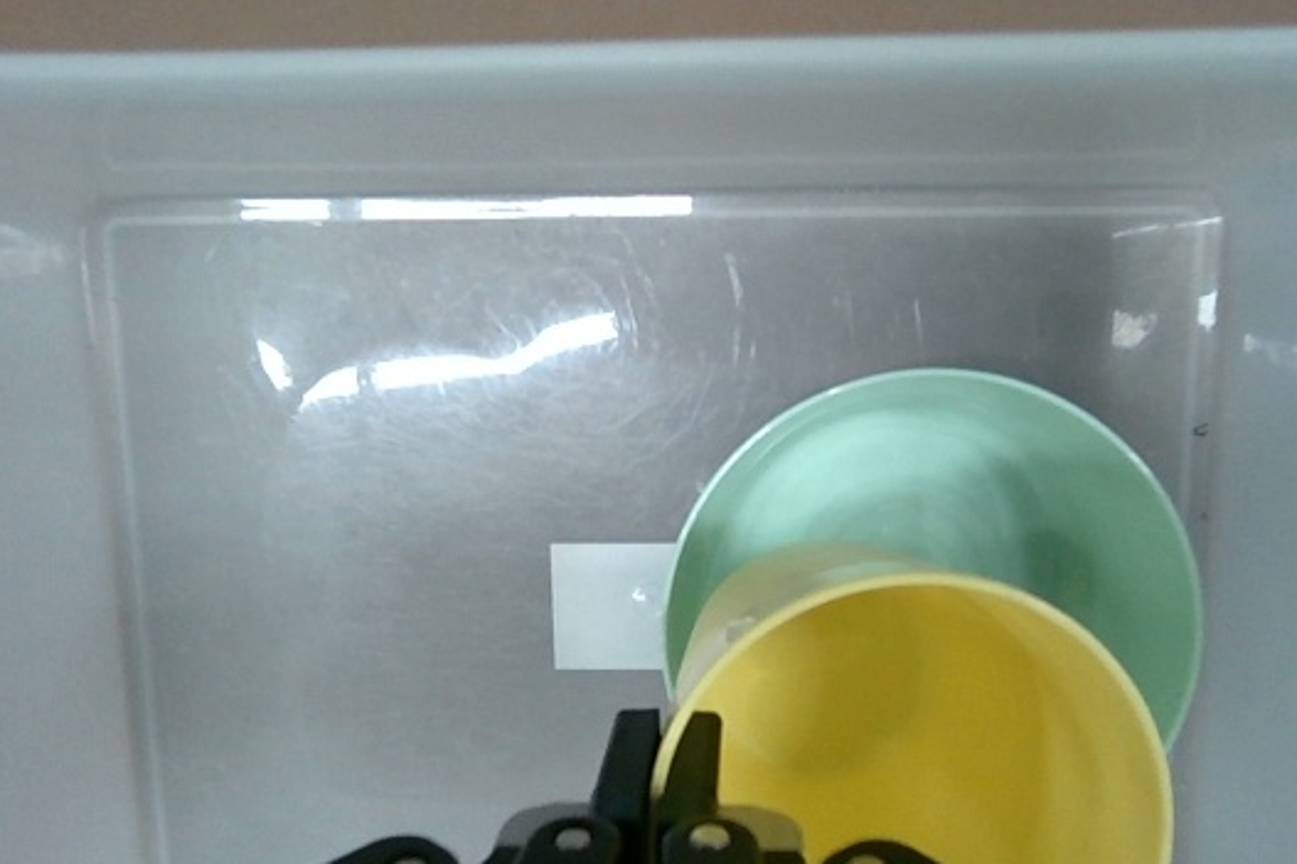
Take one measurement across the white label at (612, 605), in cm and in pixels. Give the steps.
Actual size ≈ 3.5 cm
Endpoints: (612, 545), (612, 670)
Size in pixels = 670 - 545 = 125 px
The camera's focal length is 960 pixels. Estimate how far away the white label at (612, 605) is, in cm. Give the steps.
Depth = focal length · actual size / size in pixels = 960 · 3.5 / 125 = 26.9 cm
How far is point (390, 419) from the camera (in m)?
0.26
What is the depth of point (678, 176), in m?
0.23
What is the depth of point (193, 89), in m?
0.15
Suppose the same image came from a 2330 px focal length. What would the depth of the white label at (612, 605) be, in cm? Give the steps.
Depth = focal length · actual size / size in pixels = 2330 · 3.5 / 125 = 65.2 cm
